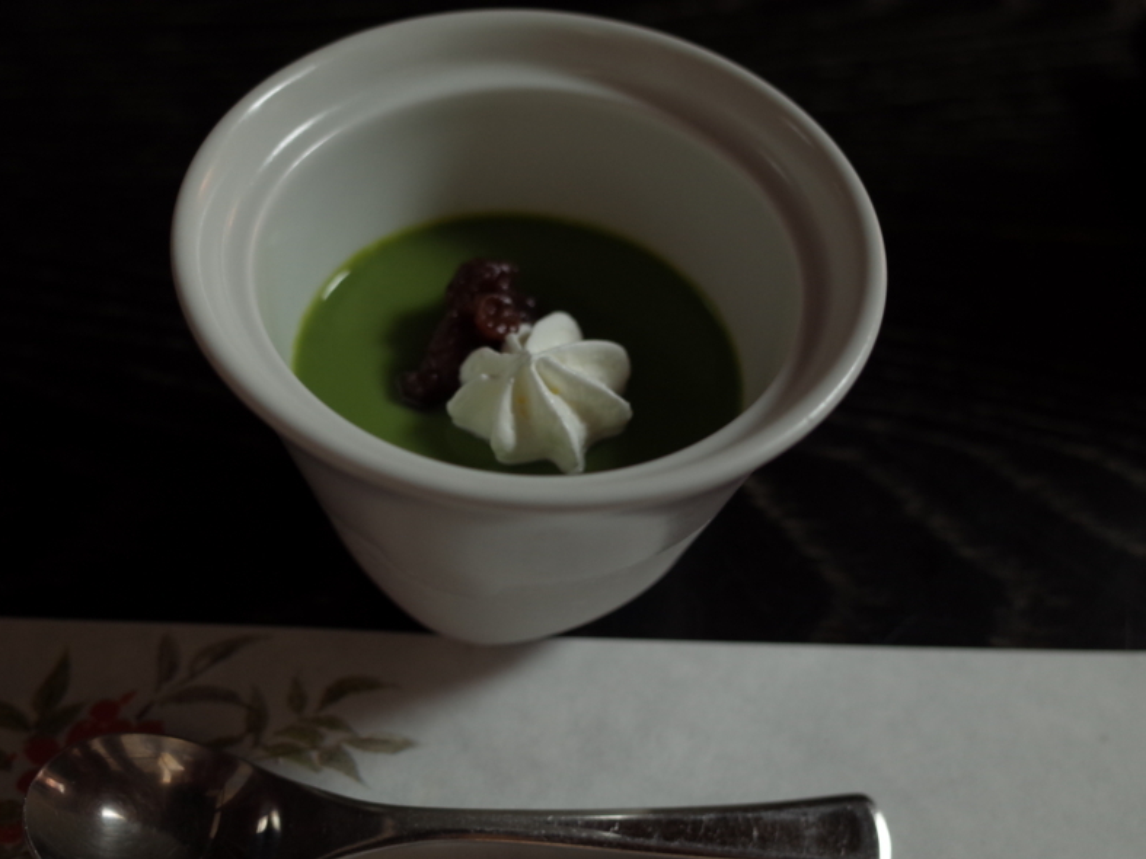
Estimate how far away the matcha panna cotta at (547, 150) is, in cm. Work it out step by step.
Edges: (345, 547), (796, 105)
Physical span ≈ 10.2 cm
Span in the image = √((796 - 345)² + (547 - 105)²) = 631 px
Focal length ≈ 1160 px
Depth = focal length × physical span / span in the image = 1160 × 10.2 / 631 = 18.8 cm
